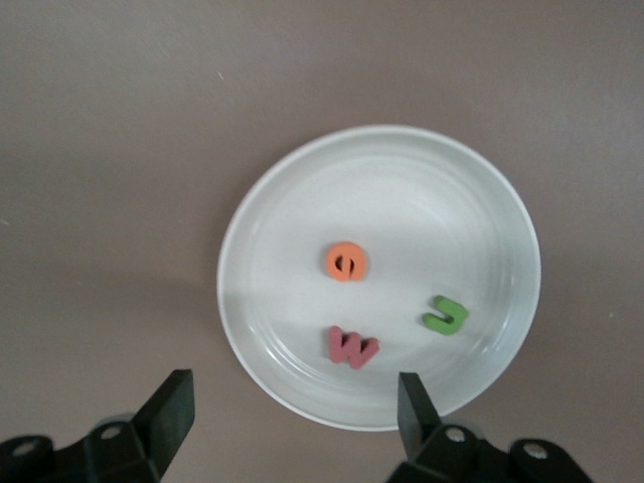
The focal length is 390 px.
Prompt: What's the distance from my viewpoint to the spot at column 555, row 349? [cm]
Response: 27.9 cm

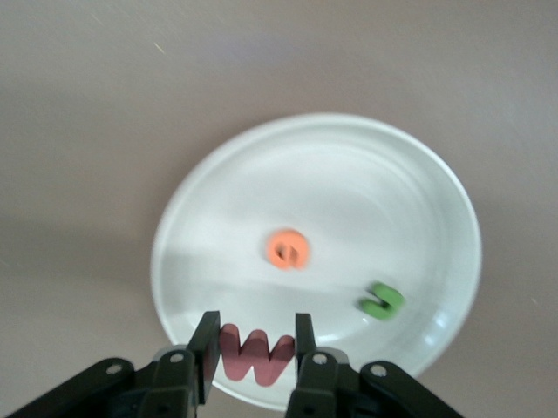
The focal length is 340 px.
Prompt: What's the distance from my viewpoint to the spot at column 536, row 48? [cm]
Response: 19.8 cm

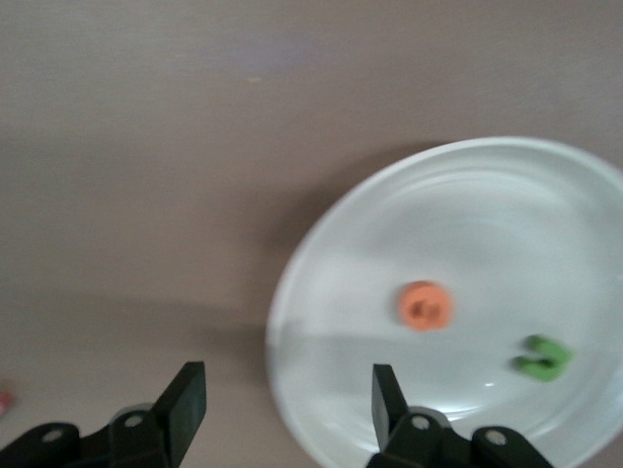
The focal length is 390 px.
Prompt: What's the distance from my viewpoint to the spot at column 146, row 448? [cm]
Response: 10.0 cm

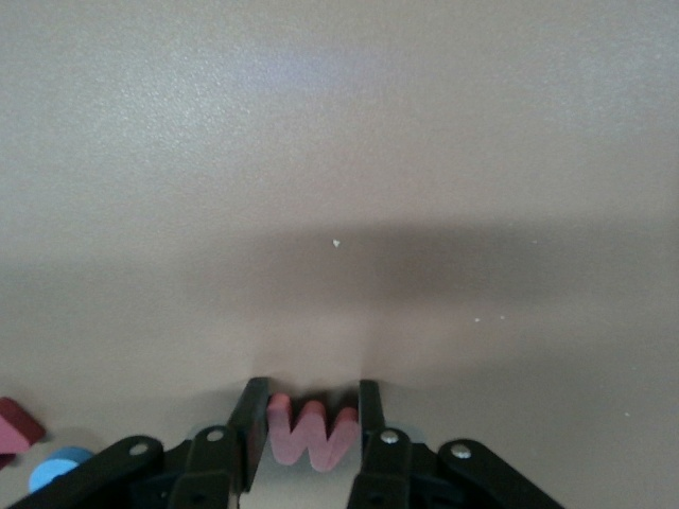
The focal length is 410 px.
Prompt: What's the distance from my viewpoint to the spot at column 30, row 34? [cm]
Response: 13.4 cm

